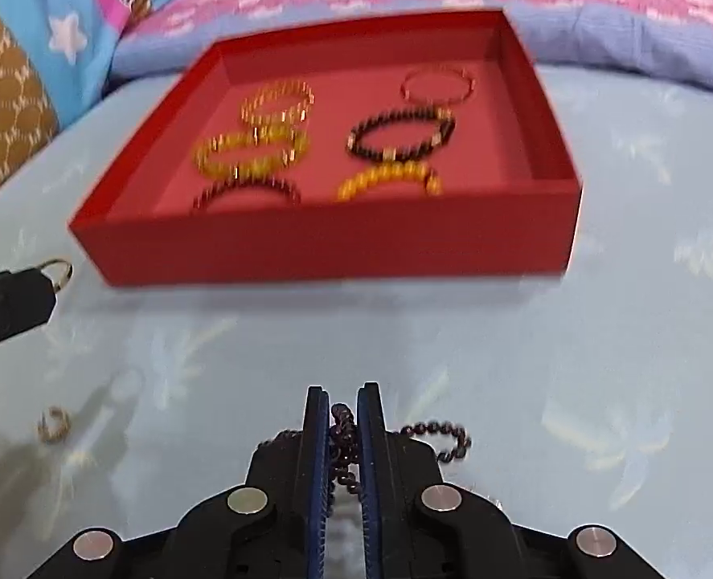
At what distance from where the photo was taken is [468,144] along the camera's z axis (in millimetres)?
291

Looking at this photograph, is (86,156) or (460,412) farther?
(86,156)

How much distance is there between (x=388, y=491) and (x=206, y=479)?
127 mm

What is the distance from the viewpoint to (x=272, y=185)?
289 millimetres

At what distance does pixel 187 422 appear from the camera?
0.197 metres

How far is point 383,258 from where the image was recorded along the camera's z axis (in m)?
0.216

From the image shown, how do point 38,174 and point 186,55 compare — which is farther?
point 186,55

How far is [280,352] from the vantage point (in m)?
0.213

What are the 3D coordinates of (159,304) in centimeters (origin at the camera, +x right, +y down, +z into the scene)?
(-10.2, 0.8, 24.5)

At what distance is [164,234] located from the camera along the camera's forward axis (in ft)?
0.715

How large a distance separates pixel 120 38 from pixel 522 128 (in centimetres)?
48.7

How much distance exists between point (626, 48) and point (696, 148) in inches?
4.41

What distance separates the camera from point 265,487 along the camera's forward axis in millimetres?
80

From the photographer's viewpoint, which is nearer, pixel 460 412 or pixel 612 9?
pixel 460 412

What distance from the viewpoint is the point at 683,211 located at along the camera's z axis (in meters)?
0.225

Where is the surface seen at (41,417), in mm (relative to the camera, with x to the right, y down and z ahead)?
(-157, 65, 208)

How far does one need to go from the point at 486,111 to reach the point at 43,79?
1.352 feet

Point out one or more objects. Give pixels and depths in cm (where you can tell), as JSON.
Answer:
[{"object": "desk", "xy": [704, 424], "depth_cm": 15.3}, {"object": "dark bead necklace", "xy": [427, 438]}]
